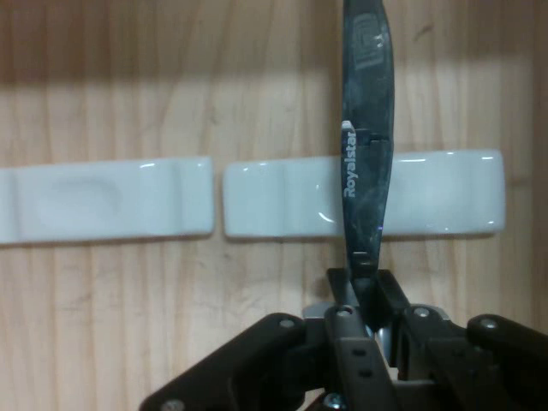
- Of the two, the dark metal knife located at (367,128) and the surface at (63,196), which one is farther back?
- the surface at (63,196)
